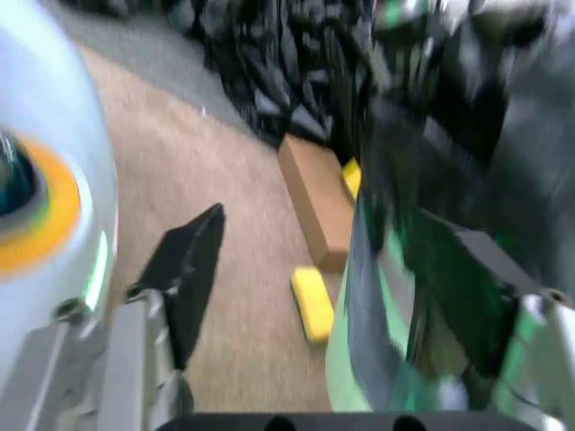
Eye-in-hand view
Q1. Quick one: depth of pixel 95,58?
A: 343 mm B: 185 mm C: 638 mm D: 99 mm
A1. C

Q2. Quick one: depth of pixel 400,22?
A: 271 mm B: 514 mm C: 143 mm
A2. A

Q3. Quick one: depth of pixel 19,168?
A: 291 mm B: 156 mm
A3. B

